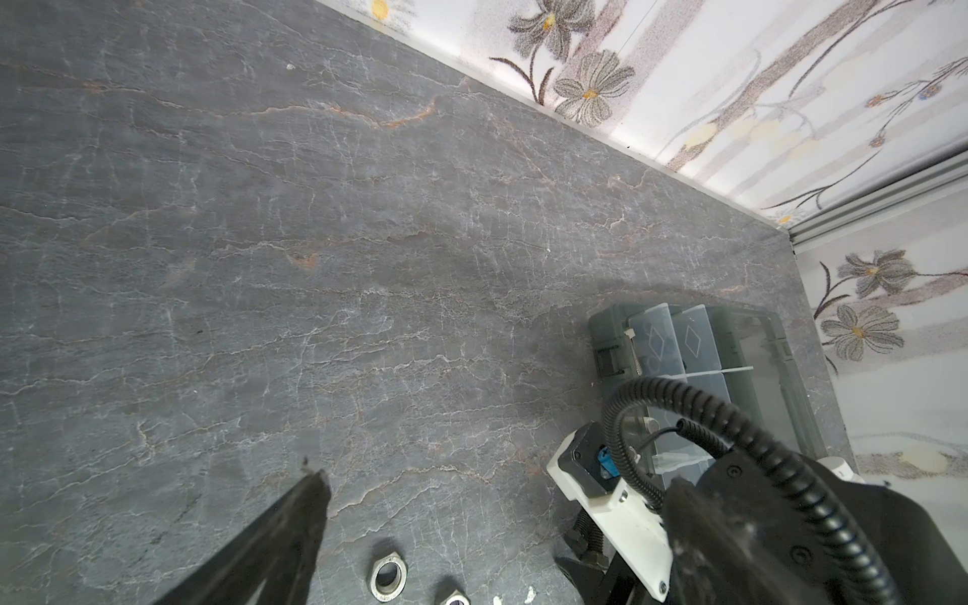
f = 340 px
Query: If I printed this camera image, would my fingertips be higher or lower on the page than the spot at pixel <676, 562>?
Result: higher
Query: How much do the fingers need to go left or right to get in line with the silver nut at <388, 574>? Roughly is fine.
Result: left 7 cm
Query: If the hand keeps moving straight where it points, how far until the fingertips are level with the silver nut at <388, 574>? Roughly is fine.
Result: approximately 6 cm
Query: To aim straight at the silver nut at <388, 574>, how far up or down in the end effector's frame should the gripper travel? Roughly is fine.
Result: down 17 cm
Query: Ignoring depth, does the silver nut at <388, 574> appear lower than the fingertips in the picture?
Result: yes
